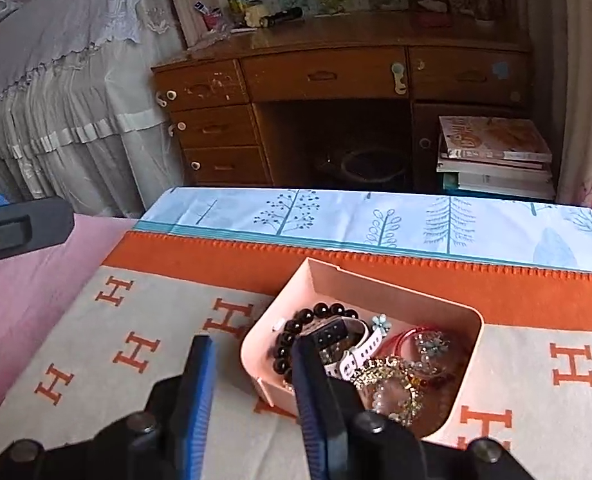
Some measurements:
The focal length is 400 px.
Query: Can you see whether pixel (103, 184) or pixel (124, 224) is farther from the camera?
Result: pixel (103, 184)
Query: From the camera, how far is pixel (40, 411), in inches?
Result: 13.0 inches
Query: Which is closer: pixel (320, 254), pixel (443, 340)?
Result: pixel (443, 340)
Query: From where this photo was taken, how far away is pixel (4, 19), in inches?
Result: 53.7 inches
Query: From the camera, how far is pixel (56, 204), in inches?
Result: 5.0 inches
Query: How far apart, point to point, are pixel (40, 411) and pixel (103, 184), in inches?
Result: 55.7 inches
